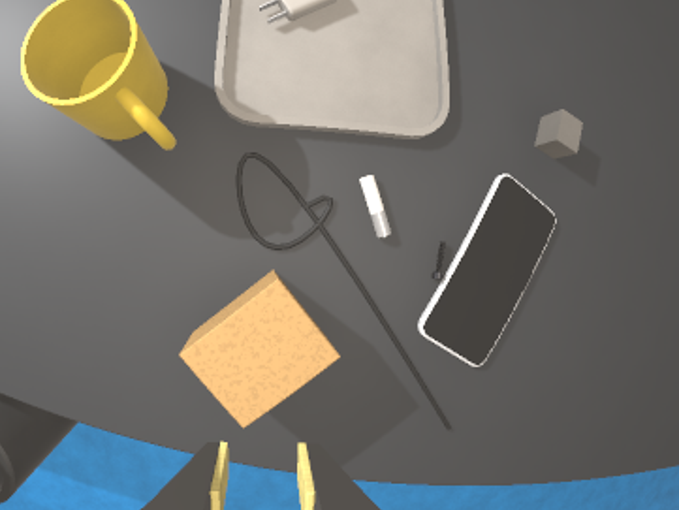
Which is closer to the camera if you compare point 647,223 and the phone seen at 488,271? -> The phone seen at 488,271
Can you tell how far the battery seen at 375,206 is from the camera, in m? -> 0.298 m
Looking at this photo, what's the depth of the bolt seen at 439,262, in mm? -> 314 mm
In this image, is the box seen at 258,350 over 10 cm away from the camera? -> Yep
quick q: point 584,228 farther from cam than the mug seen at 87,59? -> Yep
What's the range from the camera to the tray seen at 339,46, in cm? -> 29.5 cm
